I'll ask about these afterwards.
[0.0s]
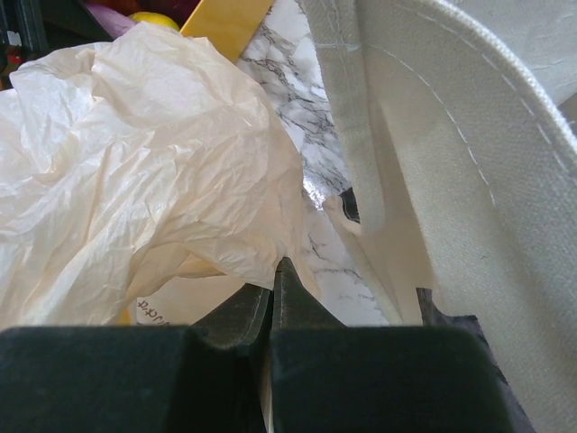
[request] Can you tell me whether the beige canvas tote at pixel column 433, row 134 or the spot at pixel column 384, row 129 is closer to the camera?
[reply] The beige canvas tote at pixel column 433, row 134.
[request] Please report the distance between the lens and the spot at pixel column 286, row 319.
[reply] About 82 mm.
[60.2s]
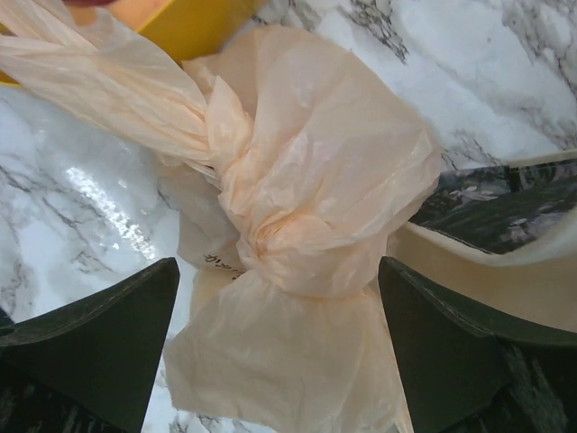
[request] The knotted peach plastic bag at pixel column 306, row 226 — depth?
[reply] About 144 mm.
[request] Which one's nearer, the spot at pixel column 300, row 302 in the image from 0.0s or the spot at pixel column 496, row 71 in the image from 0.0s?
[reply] The spot at pixel column 496, row 71 in the image from 0.0s.
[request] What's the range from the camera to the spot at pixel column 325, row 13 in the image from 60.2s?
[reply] About 293 mm.
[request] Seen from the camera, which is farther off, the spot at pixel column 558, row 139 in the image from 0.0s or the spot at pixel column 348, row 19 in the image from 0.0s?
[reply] The spot at pixel column 348, row 19 in the image from 0.0s.
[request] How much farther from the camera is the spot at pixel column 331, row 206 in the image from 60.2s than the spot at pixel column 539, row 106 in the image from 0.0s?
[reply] 83 mm.
